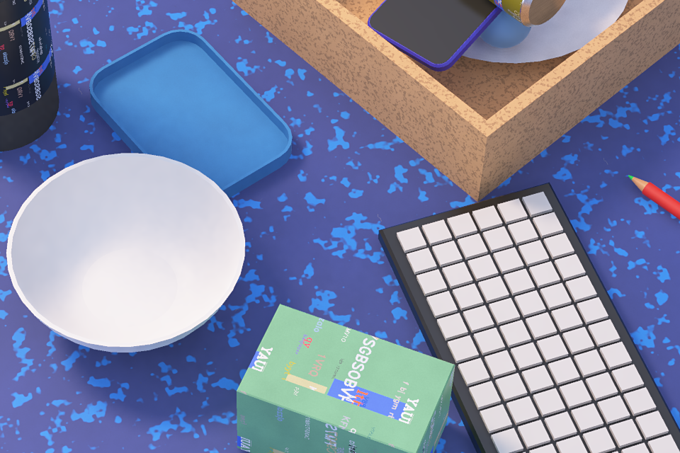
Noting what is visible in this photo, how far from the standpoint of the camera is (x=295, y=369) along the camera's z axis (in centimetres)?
132.0

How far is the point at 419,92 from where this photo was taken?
1465 millimetres

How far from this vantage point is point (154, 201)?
57.29 inches

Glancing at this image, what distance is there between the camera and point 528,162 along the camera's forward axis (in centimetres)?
151.5

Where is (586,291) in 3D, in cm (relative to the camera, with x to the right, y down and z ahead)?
(16.8, 4.5, 142.9)

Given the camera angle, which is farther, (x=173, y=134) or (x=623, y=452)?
(x=173, y=134)

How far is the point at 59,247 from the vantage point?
143.9cm

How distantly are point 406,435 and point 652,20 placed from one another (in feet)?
1.32

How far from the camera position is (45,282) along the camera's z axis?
142.0 cm

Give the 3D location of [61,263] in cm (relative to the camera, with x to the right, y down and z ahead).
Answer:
(-19.1, 2.5, 143.7)

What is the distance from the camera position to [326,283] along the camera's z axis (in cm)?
144.7

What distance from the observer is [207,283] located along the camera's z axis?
1.43 meters

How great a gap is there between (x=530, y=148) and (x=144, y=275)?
0.29 m

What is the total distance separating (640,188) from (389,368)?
0.28 meters

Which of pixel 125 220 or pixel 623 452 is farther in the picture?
pixel 125 220

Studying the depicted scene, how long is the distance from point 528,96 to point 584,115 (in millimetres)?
96

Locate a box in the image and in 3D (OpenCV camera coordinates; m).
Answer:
(339, 392), at (0.000, 0.104, 1.311)
